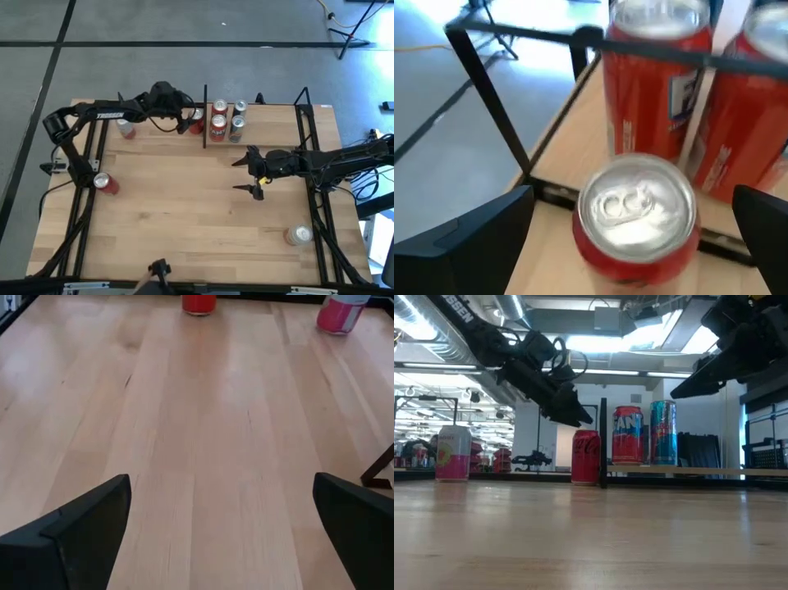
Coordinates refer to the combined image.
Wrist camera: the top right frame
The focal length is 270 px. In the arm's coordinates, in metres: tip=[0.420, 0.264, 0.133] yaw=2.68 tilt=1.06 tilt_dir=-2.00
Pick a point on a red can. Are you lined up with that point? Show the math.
Red can: pixel (636, 214)
Where the gripper would land if it went straight down: (628, 214)
Gap right in the image ≈ 0.004 m
Gap up in the image ≈ 0.000 m
Image right, in the arm's axes = (cos(yaw), sin(yaw)) = (cos(2.68), sin(2.68)) = (-0.895, 0.445)
Image up, in the arm's axes = (-sin(yaw), cos(yaw)) = (-0.445, -0.895)
Move = gap right × image right + gap up × image up = 0.004 × (-0.895, 0.445) + 0.000 × (-0.445, -0.895) = (-0.004, 0.002) m
Goal = tip + move = (0.420, 0.264) + (-0.004, 0.002) = (0.416, 0.266) m
Length of the move = √((-0.004)² + 0.002²) = 0.004 m
Lined up (within 0.02 m)? 0.004 < 0.02, so yes
